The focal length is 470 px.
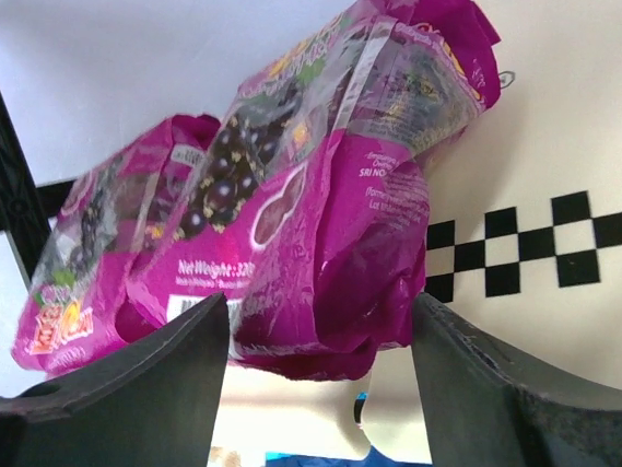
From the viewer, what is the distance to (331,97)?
0.153m

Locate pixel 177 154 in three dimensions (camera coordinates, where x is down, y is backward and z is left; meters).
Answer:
(-0.044, -0.267, 0.075)

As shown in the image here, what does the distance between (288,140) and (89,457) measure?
12.6 cm

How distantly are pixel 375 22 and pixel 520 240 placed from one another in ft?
0.299

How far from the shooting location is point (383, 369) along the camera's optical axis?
0.582 ft

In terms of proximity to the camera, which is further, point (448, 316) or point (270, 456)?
point (270, 456)

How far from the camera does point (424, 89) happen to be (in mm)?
153

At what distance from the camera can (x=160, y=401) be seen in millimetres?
87

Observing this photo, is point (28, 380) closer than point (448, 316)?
No

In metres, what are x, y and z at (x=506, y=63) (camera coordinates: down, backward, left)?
(-0.076, -0.212, -0.088)

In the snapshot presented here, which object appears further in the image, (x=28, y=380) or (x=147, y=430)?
(x=28, y=380)

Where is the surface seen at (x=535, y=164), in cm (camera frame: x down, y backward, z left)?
(-2.6, -17.9, -8.6)

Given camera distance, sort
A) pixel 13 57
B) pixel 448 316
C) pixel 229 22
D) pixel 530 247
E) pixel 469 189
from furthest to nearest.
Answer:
pixel 229 22 → pixel 13 57 → pixel 469 189 → pixel 530 247 → pixel 448 316

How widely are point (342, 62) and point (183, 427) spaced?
121mm

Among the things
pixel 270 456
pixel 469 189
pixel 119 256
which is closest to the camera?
pixel 469 189

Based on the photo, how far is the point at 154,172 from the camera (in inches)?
10.18

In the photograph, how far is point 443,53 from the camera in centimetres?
15.9

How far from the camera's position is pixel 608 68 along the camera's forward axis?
177 millimetres

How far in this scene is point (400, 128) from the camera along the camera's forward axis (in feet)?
0.474

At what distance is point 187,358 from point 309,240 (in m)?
0.045

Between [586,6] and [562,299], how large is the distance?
13.2cm

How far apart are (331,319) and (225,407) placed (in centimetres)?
12.0

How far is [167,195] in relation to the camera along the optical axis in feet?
0.829
